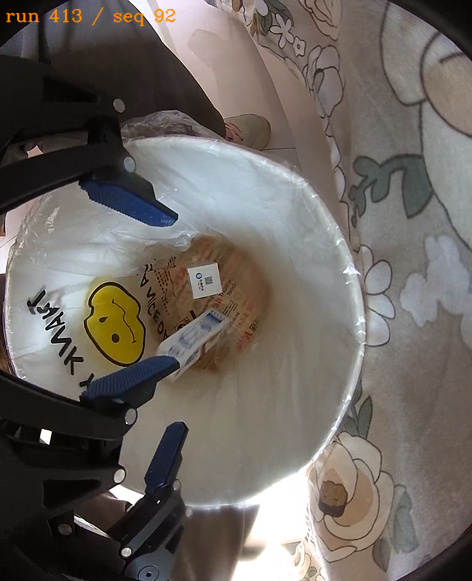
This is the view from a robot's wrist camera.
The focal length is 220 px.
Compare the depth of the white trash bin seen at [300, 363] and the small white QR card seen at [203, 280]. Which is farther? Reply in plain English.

The small white QR card, I'd say.

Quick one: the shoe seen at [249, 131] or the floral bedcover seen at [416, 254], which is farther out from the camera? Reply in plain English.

The shoe is the farther one.

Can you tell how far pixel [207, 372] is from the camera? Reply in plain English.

Looks like 0.319 m.

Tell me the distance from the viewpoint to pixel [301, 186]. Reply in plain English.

That's 0.083 m.

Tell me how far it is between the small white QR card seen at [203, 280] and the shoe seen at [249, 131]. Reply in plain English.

Roughly 0.274 m in a straight line.

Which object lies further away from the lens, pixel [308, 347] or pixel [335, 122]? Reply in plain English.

The more distant is pixel [308, 347].

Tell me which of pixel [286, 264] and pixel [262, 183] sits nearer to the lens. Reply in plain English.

It looks like pixel [262, 183] is nearer.

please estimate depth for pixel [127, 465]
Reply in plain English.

Close to 0.138 m.

